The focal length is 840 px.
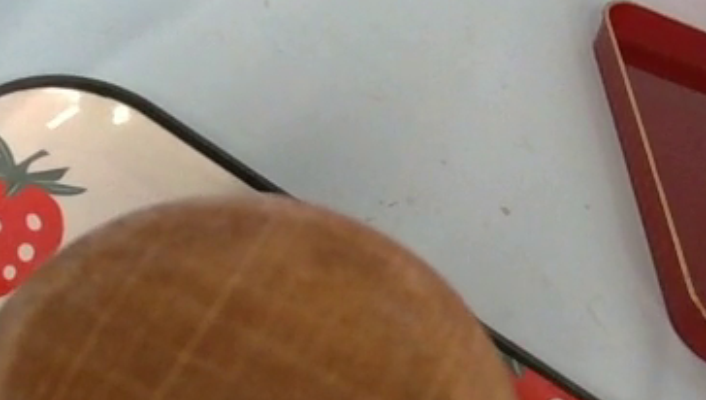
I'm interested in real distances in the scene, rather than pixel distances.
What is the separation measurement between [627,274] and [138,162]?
0.217 metres

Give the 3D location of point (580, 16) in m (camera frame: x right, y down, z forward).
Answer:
(0.131, -0.107, 0.513)

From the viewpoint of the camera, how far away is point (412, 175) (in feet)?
1.175

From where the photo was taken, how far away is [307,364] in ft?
0.204

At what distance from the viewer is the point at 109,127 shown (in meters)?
0.296

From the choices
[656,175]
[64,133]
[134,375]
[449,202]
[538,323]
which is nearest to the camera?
[134,375]

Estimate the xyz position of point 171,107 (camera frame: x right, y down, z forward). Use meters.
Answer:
(-0.072, -0.036, 0.324)

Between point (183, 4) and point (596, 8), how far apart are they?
0.895ft

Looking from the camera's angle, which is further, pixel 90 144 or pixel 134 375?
pixel 90 144

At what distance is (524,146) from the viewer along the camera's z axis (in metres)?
0.406

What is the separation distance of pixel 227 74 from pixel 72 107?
7.7 centimetres

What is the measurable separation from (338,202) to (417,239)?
0.115 feet

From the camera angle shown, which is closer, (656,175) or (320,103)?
(320,103)

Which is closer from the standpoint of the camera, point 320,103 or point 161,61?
point 161,61

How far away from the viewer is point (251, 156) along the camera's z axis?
32.5 centimetres

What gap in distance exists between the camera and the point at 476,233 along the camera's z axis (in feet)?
1.155

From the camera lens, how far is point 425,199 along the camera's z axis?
0.352 meters

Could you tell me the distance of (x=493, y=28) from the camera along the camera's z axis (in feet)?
1.520

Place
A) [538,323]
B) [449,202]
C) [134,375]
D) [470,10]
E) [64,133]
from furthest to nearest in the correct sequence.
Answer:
[470,10], [449,202], [538,323], [64,133], [134,375]

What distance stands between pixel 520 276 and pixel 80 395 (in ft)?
0.986

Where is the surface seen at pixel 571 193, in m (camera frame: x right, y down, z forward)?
(0.098, -0.003, 0.397)

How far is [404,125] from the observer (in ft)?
1.239

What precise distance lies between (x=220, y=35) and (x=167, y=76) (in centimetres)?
4.1
